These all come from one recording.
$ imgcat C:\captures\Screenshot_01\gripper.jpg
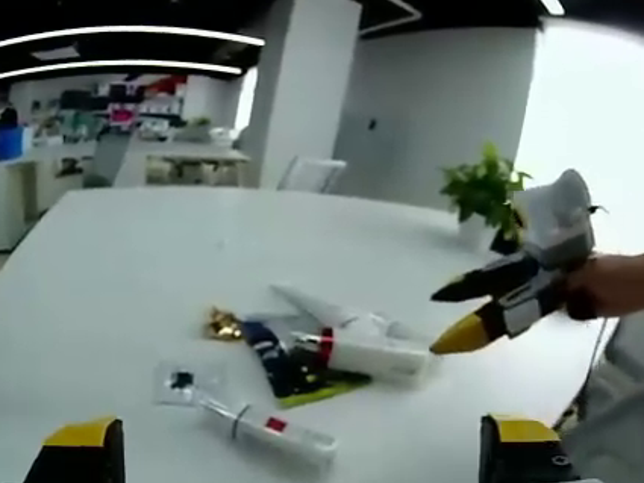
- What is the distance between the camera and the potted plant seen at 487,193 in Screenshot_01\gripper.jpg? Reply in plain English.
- That's 99.8 cm.
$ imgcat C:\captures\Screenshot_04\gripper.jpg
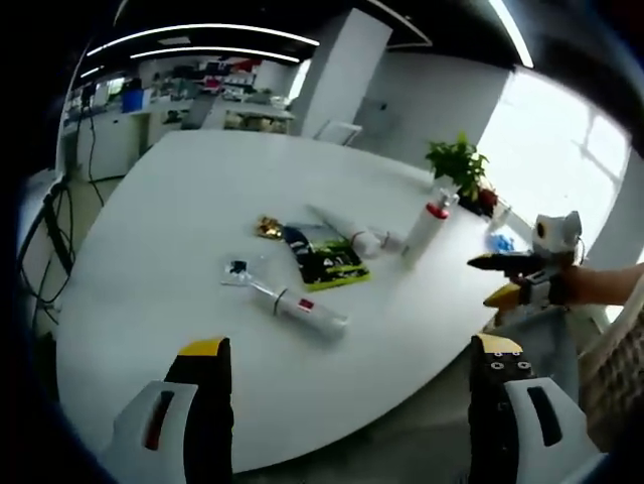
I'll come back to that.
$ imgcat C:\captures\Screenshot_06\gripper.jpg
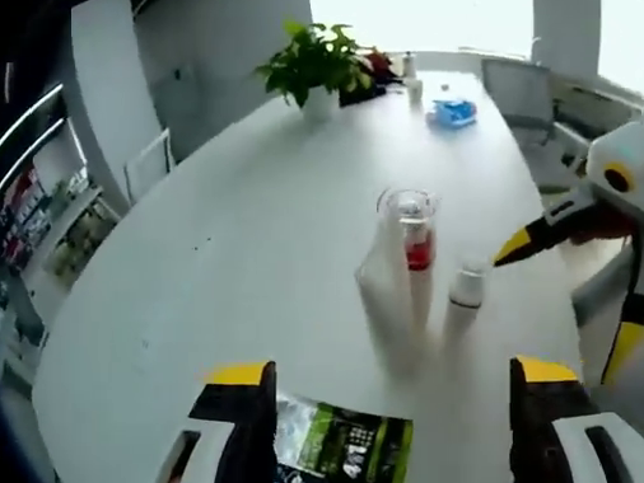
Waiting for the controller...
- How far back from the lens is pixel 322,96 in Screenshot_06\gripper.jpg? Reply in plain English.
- It's roughly 77.1 cm from the lens.
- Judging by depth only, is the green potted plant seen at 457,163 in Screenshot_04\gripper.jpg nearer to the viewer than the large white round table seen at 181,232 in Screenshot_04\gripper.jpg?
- no
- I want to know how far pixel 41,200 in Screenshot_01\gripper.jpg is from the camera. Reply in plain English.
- Somewhere near 204.6 cm.
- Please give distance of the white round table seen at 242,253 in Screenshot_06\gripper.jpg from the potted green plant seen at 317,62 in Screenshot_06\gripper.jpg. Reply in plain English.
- It's about 64.4 cm.
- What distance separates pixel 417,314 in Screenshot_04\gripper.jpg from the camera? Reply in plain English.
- The depth is 30.9 cm.
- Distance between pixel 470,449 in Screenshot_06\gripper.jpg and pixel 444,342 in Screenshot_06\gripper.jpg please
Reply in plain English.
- Just about 11.8 cm.
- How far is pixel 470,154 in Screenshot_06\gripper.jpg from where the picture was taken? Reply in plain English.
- I'd estimate 50.3 cm.
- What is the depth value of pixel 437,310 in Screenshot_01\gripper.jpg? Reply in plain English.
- Maybe 54.4 cm.
